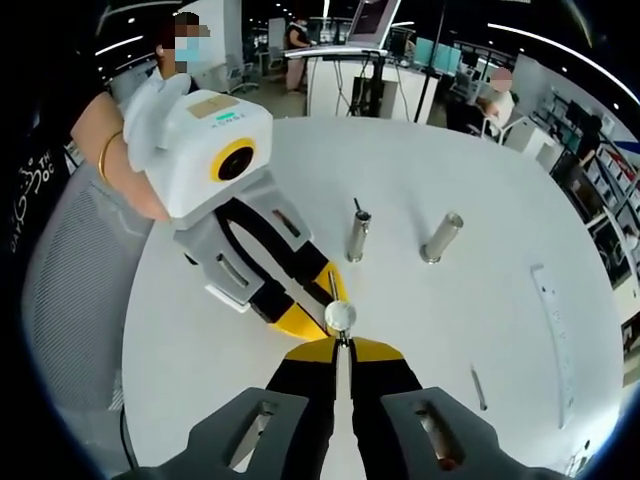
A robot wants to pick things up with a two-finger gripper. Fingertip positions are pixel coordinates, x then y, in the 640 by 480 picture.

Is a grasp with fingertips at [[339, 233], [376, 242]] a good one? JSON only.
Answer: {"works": true}

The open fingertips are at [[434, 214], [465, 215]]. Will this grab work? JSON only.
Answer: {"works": false, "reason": "misses"}

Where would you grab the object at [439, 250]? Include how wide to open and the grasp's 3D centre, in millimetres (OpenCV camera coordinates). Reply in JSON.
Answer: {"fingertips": [[426, 225], [457, 250]], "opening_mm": 42, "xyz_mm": [113, -7, 199]}

